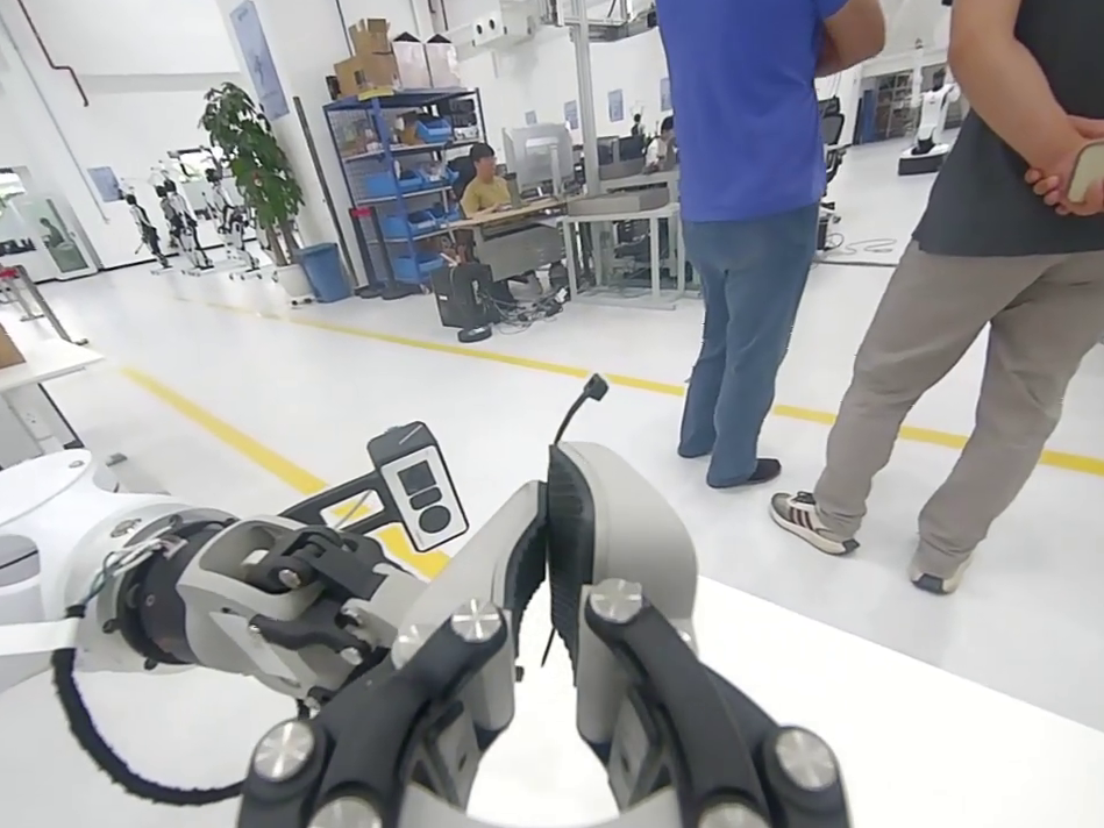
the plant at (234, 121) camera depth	450.1 centimeters.
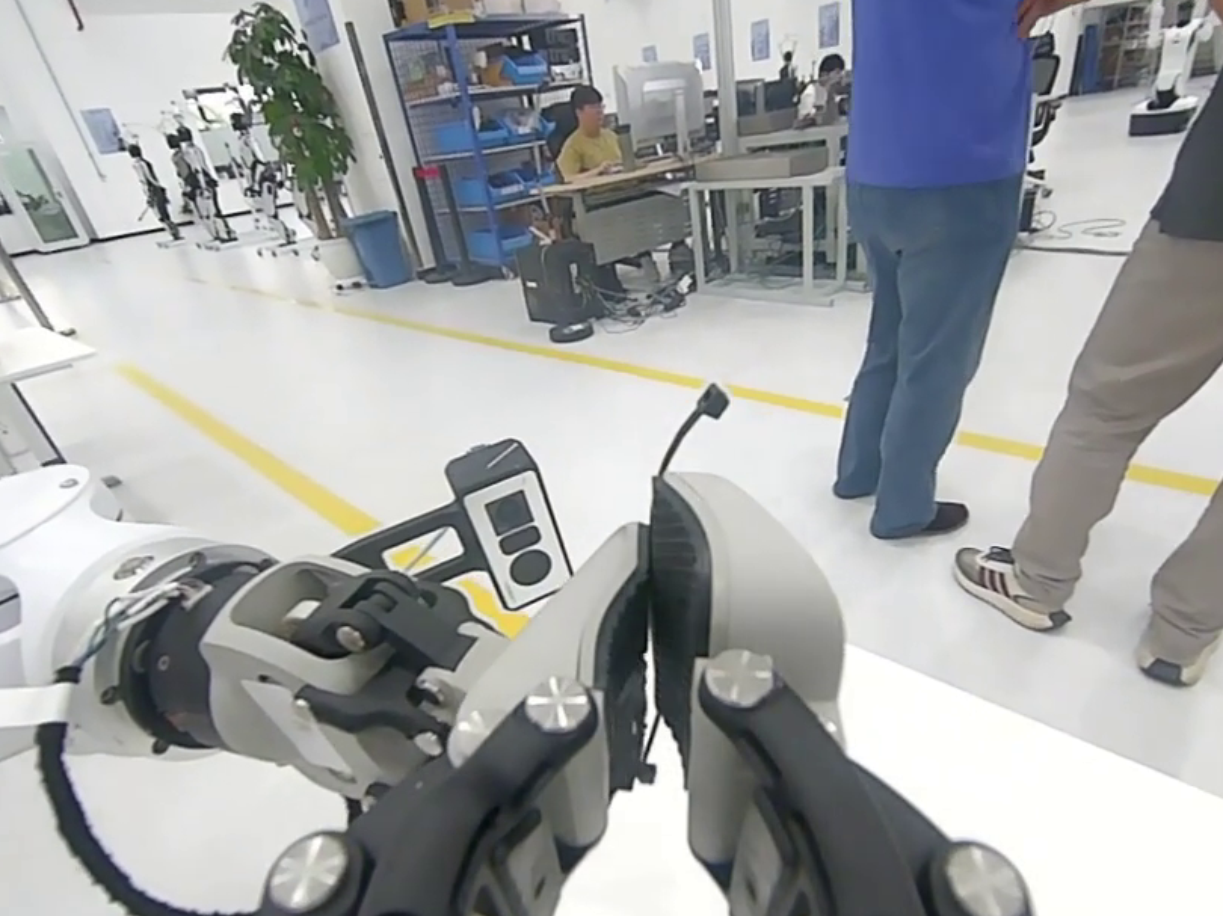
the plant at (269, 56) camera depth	455.4 centimeters.
